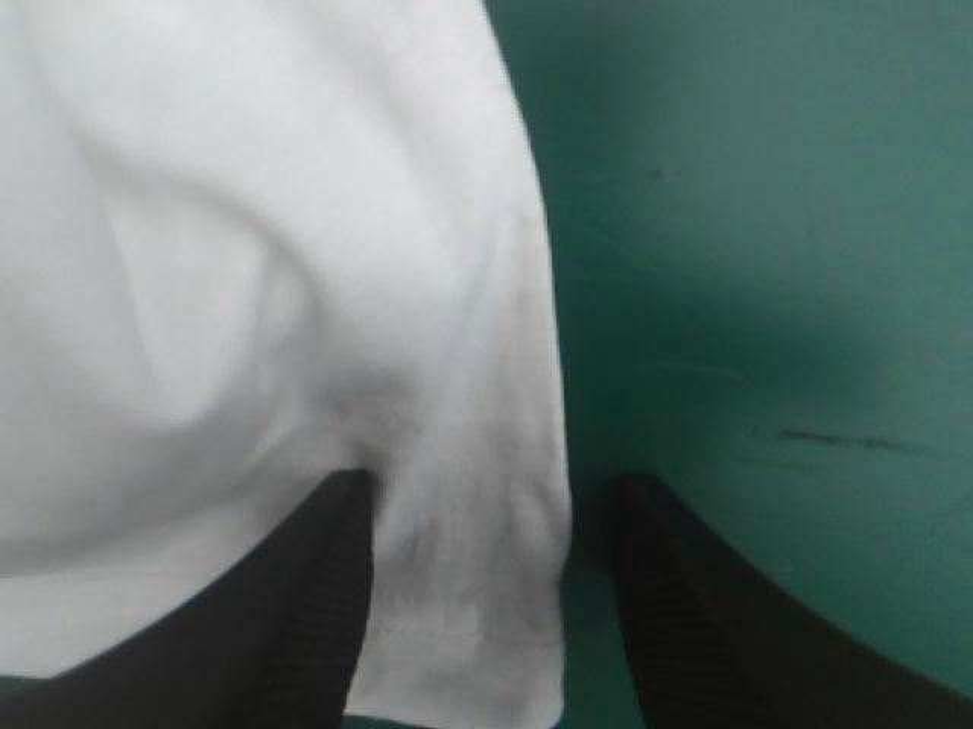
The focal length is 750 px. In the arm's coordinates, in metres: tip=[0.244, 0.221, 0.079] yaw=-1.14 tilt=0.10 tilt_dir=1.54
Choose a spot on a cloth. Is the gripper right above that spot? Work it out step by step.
Cloth: at (473, 609)
Going straight down, the gripper lands at: (493, 526)
Gap right in the image ≈ -0.003 m
Gap up in the image ≈ -0.013 m
Image right, in the arm's axes = (cos(yaw), sin(yaw)) = (cos(-1.14), sin(-1.14)) = (0.418, -0.909)
Image up, in the arm's axes = (-sin(yaw), cos(yaw)) = (0.909, 0.418)
Move = gap right × image right + gap up × image up = -0.003 × (0.418, -0.909) + (-0.013) × (0.909, 0.418) = (-0.013, -0.003) m
New position = tip + move = (0.244, 0.221) + (-0.013, -0.003) = (0.231, 0.218) m
Distance to move = √((-0.013)² + (-0.003)²) = 0.013 m
Lined up (within 0.02 m)? 0.013 < 0.02, so yes
